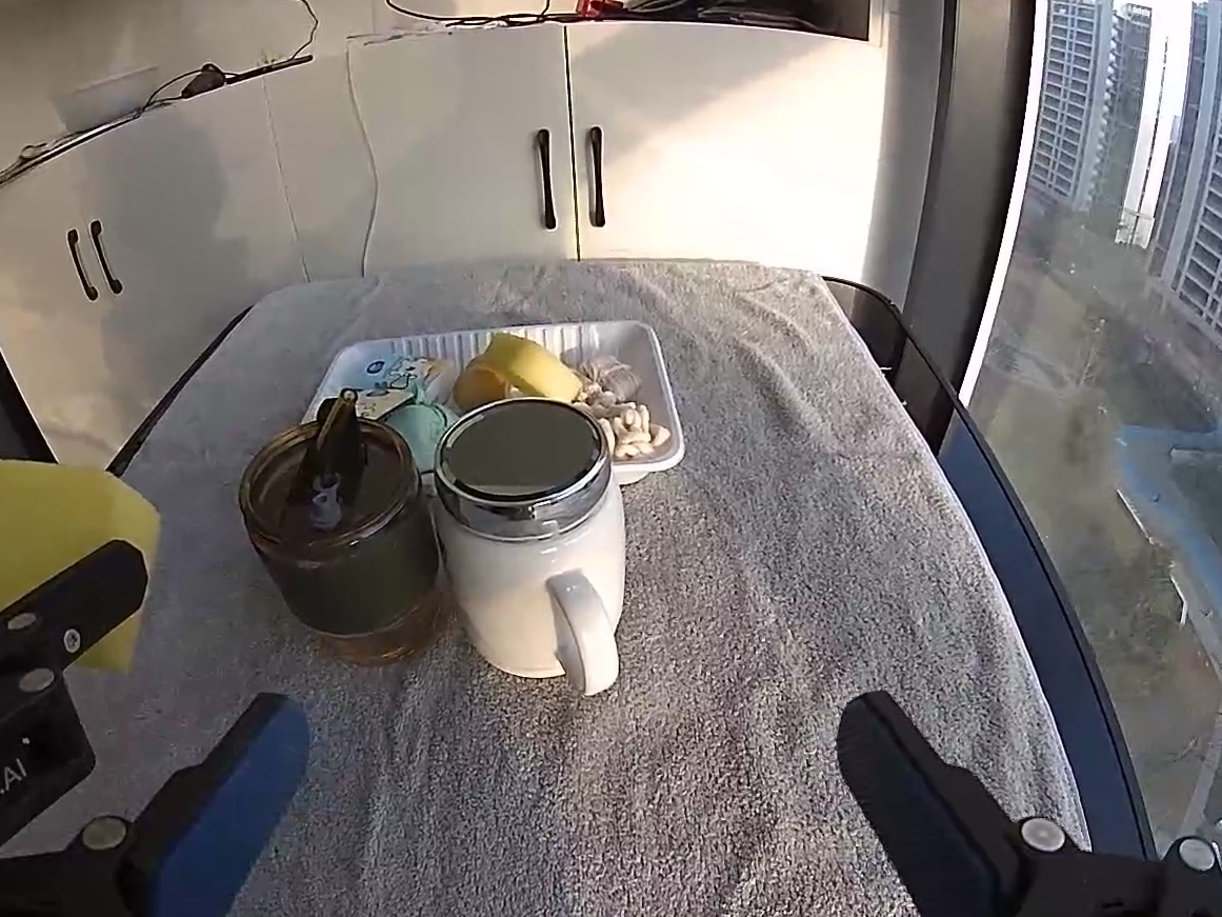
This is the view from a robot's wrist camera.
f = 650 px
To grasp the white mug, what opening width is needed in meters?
0.082 meters.

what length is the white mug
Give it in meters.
0.136 meters.

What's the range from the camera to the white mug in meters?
0.264 meters.

